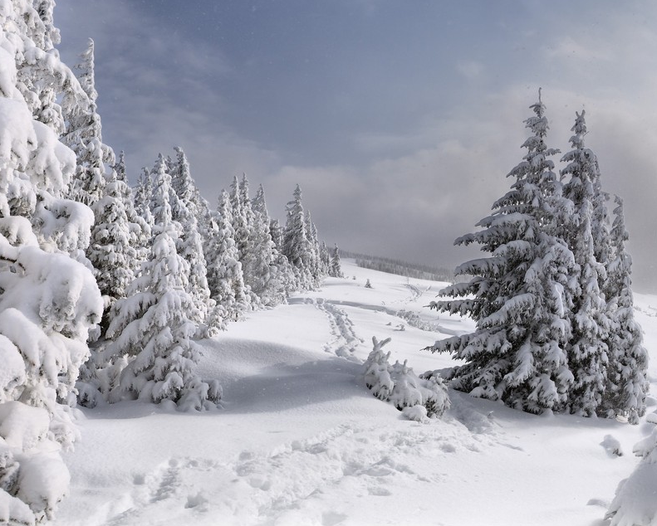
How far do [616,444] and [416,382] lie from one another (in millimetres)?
5224

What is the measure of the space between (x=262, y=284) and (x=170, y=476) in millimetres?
37863

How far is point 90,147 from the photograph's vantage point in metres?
17.0

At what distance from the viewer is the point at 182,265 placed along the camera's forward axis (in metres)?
12.9

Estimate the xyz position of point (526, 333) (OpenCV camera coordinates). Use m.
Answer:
(6.56, 2.36, 14.77)

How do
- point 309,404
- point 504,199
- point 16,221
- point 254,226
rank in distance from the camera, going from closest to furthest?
point 16,221 → point 309,404 → point 504,199 → point 254,226

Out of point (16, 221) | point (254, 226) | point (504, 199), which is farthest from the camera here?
point (254, 226)

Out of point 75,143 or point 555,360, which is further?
point 75,143

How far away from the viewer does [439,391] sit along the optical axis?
39.0ft

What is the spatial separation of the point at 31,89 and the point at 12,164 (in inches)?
128

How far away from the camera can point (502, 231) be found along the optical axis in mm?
14893

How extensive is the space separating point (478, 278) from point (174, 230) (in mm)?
10180

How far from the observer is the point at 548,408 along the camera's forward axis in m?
13.7

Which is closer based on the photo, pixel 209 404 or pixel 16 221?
pixel 16 221

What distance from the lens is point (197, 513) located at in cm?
592

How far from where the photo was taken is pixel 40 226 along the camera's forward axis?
20.2 ft

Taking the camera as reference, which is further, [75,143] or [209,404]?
[75,143]

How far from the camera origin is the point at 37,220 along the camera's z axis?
6.09 meters

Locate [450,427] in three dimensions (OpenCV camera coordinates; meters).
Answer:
(2.93, 3.96, 10.67)

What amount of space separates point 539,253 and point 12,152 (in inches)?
559

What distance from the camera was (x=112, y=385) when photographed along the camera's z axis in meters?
13.1

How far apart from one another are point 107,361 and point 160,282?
298 cm

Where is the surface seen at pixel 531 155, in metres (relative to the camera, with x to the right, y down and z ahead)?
(7.02, -3.72, 15.42)
